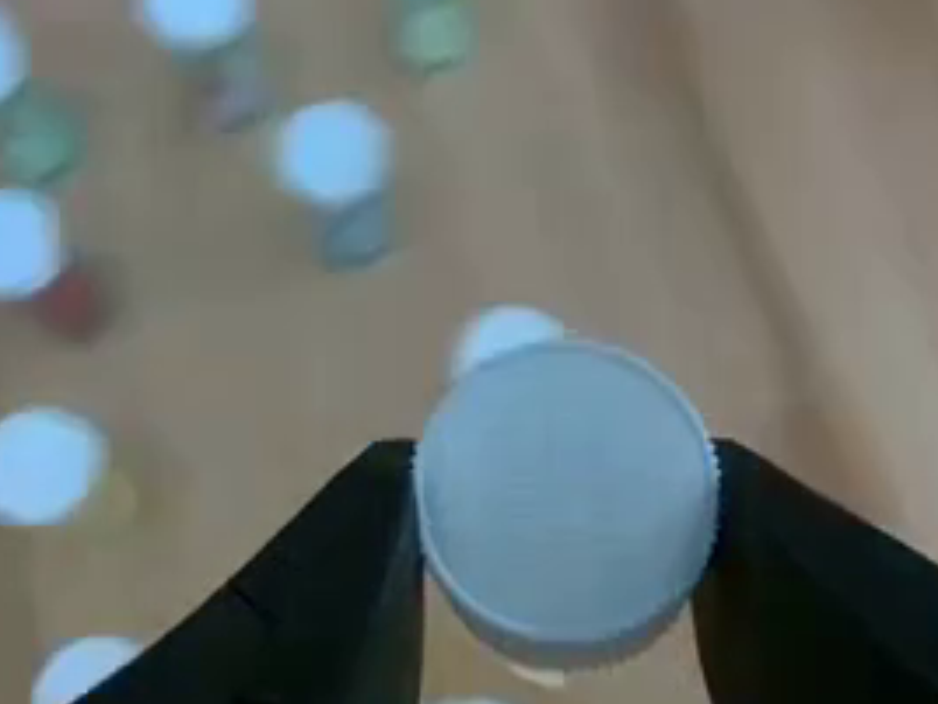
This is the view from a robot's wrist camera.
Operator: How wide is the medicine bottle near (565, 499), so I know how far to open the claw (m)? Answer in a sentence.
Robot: Side to side, the width of the medicine bottle near (565, 499) is about 0.027 m.
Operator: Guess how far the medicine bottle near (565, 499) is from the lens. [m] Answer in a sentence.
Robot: The distance from the camera to the medicine bottle near (565, 499) is 0.096 m.
